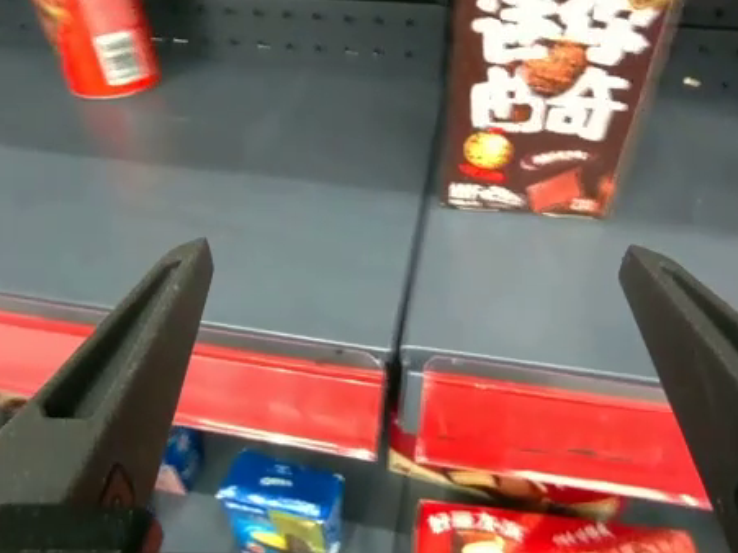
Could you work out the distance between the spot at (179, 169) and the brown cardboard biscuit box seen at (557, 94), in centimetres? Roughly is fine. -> About 22 centimetres
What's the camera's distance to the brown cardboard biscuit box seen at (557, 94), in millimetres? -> About 250 millimetres
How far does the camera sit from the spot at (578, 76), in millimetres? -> About 243 millimetres
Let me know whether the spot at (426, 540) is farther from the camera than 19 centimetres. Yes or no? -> Yes
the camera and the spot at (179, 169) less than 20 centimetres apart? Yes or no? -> No
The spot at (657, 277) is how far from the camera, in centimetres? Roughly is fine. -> About 11 centimetres
